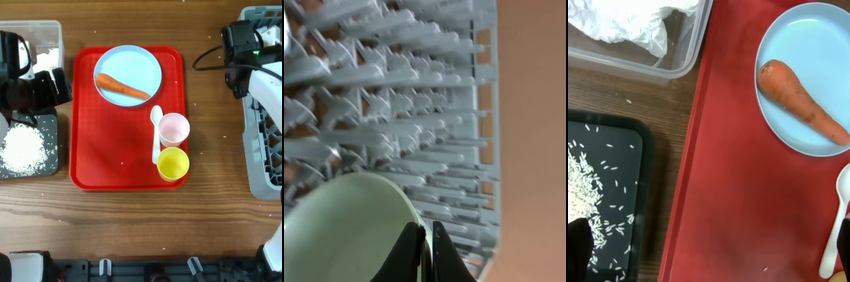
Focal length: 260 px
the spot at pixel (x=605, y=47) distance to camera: 25.9 centimeters
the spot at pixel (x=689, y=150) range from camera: 27.8 centimeters
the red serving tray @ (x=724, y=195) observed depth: 29.6 centimeters
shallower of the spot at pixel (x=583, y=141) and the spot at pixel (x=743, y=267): the spot at pixel (x=583, y=141)
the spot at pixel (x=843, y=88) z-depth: 32.9 centimeters
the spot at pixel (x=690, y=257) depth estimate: 28.8 centimeters
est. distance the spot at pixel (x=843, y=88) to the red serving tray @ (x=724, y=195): 21.0 centimeters
